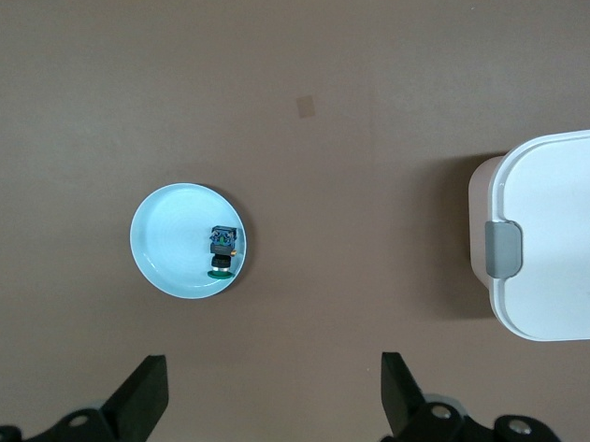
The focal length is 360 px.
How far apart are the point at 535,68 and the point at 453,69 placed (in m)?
0.112

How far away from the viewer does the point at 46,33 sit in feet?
1.802

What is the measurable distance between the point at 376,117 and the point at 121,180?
408 millimetres

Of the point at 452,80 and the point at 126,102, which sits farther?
the point at 126,102

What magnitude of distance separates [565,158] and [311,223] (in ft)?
1.073

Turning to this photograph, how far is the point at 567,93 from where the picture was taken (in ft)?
1.657

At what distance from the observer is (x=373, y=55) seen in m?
0.518

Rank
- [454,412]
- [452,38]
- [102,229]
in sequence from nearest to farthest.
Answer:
[454,412] < [452,38] < [102,229]

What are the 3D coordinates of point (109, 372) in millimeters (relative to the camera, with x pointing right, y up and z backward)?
(-325, -266, -631)

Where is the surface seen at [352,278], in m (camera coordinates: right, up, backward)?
(0.090, -0.090, -0.572)

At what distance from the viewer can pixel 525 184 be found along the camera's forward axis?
1.252ft

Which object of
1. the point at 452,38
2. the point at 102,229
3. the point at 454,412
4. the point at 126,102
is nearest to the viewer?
the point at 454,412

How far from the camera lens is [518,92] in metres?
0.510

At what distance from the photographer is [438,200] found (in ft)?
1.780

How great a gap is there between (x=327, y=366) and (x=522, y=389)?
0.317 metres

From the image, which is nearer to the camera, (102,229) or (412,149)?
(412,149)

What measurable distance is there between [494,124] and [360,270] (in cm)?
29.0

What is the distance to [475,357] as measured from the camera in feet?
1.888

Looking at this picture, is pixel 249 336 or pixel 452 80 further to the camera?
pixel 249 336

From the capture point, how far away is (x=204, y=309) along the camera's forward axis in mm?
599

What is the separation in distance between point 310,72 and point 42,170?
1.489 feet

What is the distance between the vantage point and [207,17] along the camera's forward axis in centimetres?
52.7

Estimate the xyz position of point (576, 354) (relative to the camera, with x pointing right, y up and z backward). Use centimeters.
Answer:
(44.4, -21.1, -56.1)
